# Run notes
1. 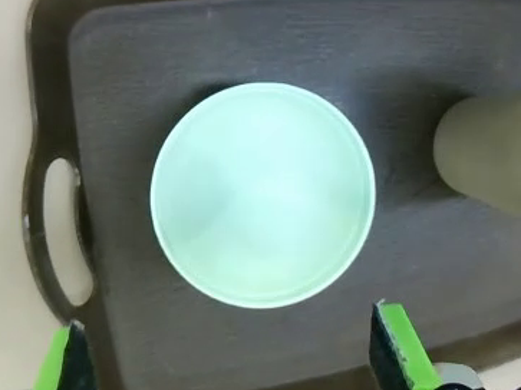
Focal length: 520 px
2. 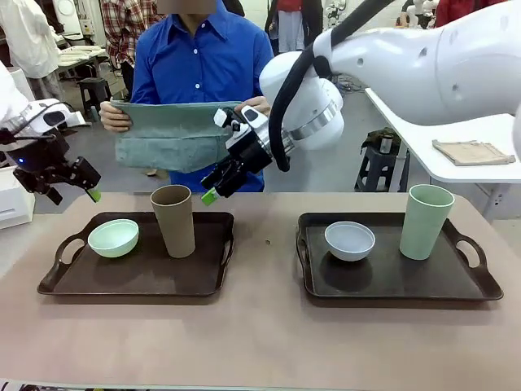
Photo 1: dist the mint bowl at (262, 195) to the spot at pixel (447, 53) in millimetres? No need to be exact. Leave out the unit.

157

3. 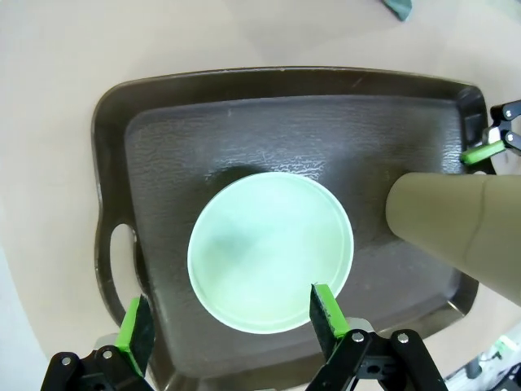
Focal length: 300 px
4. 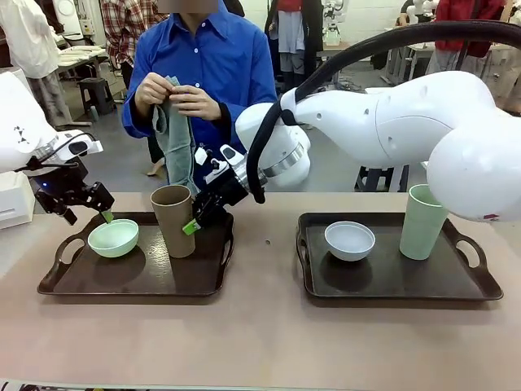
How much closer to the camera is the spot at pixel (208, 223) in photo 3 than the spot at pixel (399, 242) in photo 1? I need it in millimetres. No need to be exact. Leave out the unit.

153

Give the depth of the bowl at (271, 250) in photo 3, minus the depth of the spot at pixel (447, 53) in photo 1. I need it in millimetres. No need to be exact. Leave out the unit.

-86

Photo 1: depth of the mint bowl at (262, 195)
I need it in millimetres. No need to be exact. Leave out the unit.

303

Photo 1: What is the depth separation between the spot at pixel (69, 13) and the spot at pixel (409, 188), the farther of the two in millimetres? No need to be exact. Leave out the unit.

61

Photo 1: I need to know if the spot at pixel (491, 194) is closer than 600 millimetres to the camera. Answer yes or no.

Yes.

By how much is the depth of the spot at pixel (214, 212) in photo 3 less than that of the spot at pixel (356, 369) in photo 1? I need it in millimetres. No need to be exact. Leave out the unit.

162

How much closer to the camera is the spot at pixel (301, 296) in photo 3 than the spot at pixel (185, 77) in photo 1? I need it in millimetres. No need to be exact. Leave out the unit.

75

